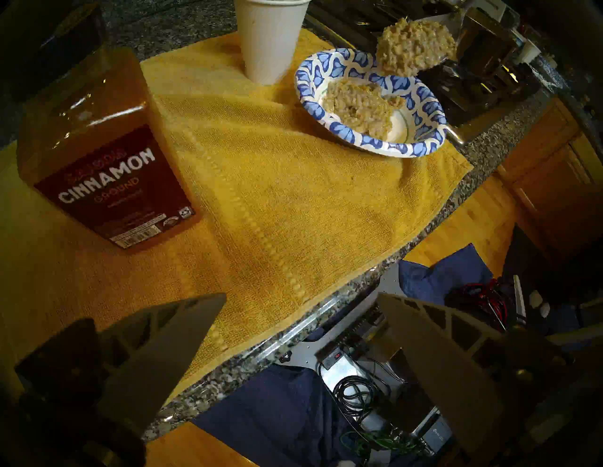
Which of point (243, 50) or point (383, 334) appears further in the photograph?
point (383, 334)

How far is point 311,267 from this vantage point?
0.652 feet

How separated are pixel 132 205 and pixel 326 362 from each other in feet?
3.01

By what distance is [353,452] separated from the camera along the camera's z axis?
78.3 cm

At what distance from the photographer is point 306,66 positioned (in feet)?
0.78

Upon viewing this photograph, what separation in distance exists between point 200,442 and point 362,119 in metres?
1.16

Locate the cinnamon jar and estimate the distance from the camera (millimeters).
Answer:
(108, 169), 98 millimeters

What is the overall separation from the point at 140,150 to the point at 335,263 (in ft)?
0.54

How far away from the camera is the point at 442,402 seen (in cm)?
6.2

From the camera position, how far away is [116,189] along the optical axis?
0.11 meters

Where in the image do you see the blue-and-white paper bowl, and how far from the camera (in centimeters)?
[375, 143], 20.4 centimeters

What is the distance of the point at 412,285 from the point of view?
109.6 cm

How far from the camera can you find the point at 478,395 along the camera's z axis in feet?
0.16

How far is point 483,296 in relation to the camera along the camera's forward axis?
0.91m

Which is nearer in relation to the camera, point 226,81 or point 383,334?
point 226,81

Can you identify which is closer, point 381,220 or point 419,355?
point 419,355

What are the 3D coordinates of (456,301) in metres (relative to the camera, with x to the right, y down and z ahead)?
(0.797, 0.345, 1.091)

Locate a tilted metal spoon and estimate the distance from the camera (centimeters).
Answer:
[457, 134], 29.1 centimeters

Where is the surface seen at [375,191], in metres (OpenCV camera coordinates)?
(0.079, -0.045, 0.238)

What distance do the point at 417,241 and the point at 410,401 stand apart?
832 mm
